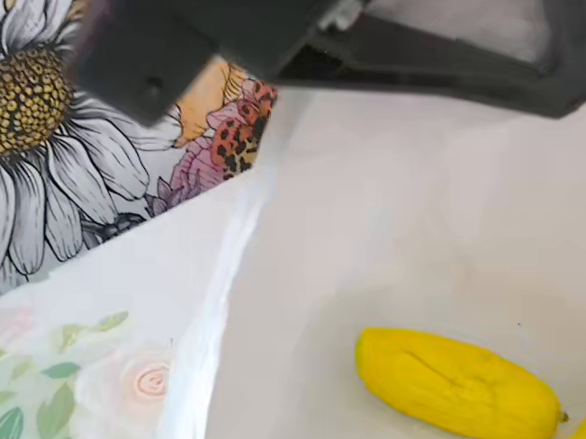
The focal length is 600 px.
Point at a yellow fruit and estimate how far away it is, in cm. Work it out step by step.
Position in the image: (447, 382)
Opposite edges: (355, 353), (560, 421)
Size in the image = √((560 − 355)² + (421 − 353)²) = 216 px
True size ≈ 12.1 cm
Distance from the camera = focal length × true size / size in the image = 600 × 12.1 / 216 = 33.6 cm
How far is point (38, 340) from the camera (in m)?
0.47
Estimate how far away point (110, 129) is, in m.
0.60
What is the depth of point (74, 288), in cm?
52.2
